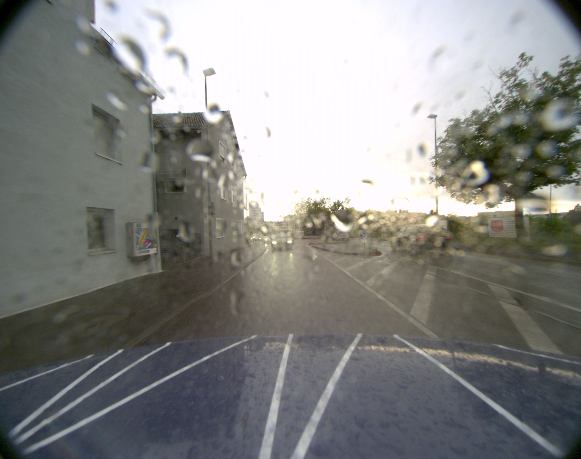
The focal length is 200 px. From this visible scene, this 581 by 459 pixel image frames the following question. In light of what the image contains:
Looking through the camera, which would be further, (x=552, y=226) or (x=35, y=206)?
(x=552, y=226)

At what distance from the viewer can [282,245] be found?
1785 centimetres

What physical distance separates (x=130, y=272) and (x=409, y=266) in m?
10.1

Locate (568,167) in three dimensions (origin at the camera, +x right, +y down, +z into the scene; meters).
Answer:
(12.18, -2.82, 8.97)

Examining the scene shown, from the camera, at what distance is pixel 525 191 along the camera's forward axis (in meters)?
9.03

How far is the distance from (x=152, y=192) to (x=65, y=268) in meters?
3.43

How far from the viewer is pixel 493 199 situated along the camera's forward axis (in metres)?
11.2

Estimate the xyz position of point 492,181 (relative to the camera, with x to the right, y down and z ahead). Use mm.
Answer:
(9748, -2430, 9896)

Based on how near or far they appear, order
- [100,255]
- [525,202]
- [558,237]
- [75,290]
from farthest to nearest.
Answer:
[558,237]
[525,202]
[100,255]
[75,290]

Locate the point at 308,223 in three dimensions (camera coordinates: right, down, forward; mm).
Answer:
(5342, -2654, 64891)

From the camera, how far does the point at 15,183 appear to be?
3.73 m

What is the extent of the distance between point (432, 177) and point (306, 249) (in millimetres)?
10630

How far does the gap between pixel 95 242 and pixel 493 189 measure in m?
15.7

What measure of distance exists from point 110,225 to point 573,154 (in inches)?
664

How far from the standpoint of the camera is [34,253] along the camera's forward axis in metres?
4.00

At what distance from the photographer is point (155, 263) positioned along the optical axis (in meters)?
7.27

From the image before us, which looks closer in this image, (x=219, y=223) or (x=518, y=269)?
(x=518, y=269)

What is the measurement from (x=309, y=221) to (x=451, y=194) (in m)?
52.3

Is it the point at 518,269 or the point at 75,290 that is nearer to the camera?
the point at 75,290

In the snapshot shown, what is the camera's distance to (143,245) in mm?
6471

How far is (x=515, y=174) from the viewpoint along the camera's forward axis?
8373 mm

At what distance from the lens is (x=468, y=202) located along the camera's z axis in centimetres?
1291

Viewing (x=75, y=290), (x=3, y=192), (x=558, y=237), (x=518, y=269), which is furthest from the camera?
(x=558, y=237)
